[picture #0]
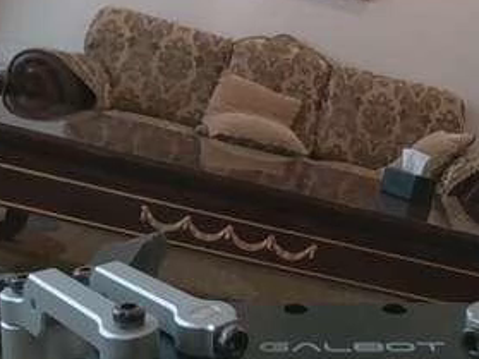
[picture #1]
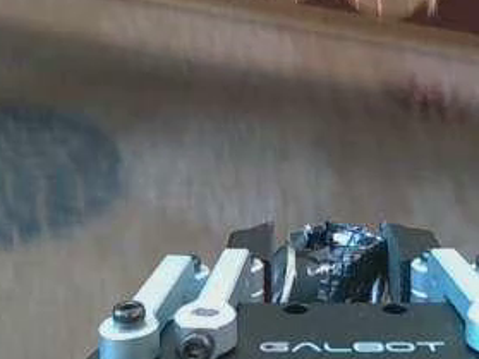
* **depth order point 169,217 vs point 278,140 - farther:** point 278,140
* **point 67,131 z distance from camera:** 107 centimetres
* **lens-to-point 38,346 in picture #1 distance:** 71 centimetres
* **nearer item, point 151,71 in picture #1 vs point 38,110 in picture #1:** point 38,110 in picture #1
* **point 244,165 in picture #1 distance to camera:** 106 centimetres
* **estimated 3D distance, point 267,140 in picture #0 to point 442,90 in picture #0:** 119 centimetres
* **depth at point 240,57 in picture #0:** 358 centimetres
